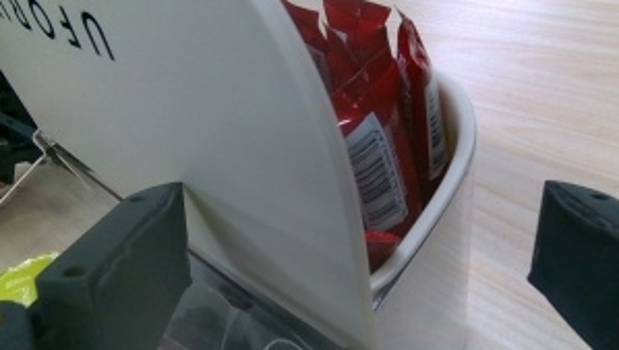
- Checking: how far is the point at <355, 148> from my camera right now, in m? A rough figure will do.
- ~0.10 meters
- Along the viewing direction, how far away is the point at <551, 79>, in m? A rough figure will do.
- ~0.30 meters
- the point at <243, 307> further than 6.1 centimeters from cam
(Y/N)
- Y
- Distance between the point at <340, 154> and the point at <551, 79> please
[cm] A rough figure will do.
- ~29 centimeters
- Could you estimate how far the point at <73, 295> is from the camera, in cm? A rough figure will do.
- ~6 centimeters
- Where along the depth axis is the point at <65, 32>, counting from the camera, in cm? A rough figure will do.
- ~9 centimeters
